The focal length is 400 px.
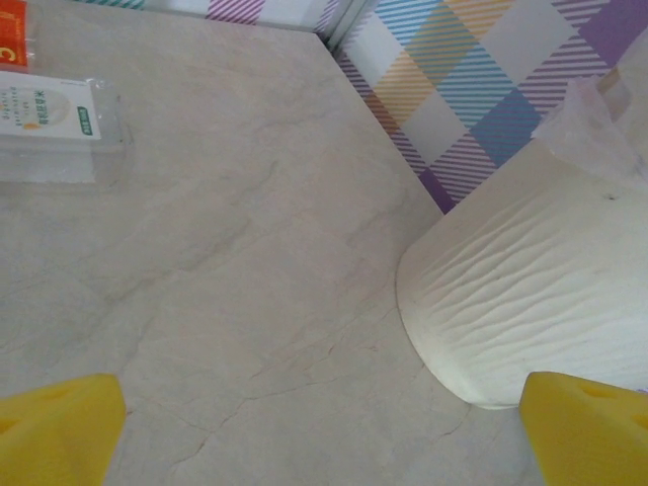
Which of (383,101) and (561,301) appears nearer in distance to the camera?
(561,301)

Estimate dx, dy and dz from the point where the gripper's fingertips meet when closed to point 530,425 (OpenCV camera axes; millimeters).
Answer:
(48, 7, -1)

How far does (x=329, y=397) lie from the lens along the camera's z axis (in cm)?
34.4

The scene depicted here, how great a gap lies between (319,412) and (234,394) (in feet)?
0.247

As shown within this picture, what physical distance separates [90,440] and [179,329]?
0.780 feet

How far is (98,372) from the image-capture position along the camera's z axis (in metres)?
0.268

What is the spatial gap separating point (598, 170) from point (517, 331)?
0.461 feet

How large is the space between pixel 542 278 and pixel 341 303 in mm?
183

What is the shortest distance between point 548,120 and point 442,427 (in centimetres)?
29.3

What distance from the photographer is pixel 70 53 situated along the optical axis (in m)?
0.391

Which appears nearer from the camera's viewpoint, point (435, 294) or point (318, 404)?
point (318, 404)

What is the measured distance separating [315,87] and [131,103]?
280 millimetres

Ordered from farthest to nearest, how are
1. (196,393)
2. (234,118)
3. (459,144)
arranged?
(459,144)
(234,118)
(196,393)

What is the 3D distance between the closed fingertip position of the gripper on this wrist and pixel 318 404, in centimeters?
26.3

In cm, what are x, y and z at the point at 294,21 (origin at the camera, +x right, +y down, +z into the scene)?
(-3.9, -36.3, 64.3)

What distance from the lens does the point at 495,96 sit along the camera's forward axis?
1.859 ft

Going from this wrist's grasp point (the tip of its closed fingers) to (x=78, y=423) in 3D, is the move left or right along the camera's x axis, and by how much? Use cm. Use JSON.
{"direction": "left", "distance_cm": 4.8}

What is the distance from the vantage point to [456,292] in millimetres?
371

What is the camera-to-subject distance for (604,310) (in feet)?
0.904

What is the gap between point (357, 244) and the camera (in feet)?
1.513

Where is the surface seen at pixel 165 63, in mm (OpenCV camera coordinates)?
(-175, -208, 452)

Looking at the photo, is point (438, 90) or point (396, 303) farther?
point (438, 90)

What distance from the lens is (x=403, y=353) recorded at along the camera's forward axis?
411mm

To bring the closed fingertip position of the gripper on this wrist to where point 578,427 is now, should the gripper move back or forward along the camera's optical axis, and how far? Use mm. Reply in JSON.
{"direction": "back", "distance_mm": 18}

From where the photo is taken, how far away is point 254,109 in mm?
491

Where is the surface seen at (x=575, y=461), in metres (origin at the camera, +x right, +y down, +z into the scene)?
(0.050, 0.042, 0.076)

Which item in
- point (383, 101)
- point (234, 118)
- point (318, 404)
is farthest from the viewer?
point (383, 101)
